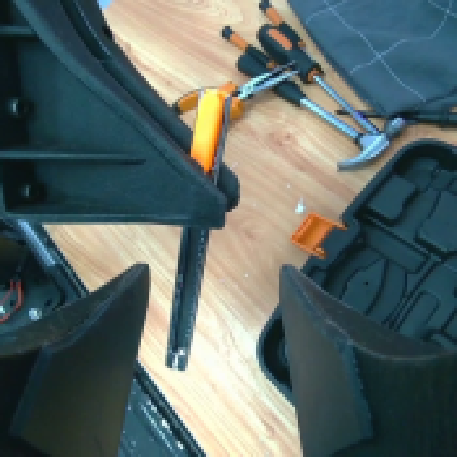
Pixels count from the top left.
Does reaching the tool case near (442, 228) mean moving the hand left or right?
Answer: right
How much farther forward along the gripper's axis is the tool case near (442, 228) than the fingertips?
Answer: 11 cm
